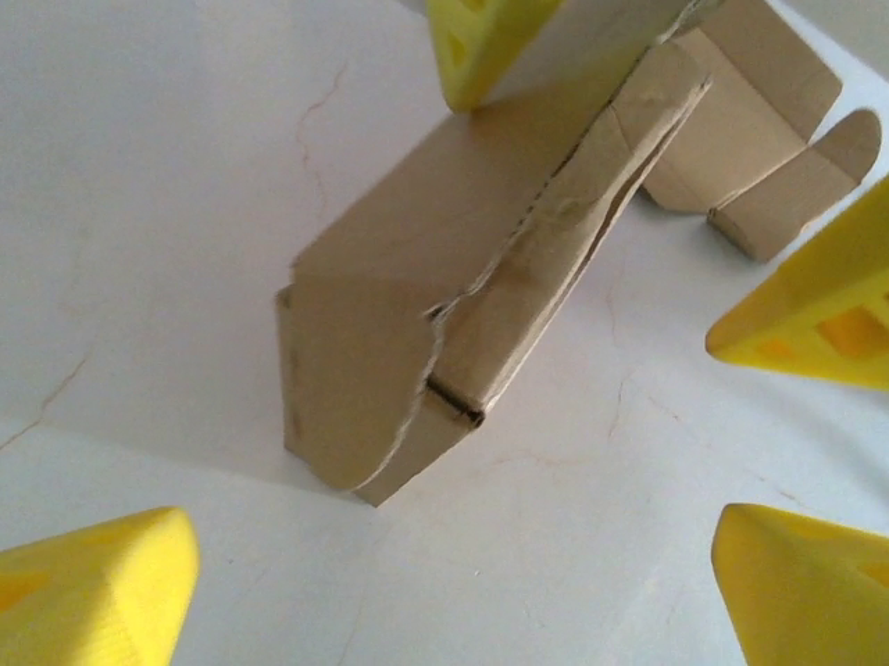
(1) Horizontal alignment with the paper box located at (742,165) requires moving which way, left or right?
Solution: Right.
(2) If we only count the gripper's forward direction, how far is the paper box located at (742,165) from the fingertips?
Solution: 342 millimeters.
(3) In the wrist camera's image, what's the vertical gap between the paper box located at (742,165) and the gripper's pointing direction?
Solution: 10 millimeters up.
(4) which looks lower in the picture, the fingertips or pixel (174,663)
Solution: Pixel (174,663).
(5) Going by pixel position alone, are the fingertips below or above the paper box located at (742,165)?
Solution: Below.
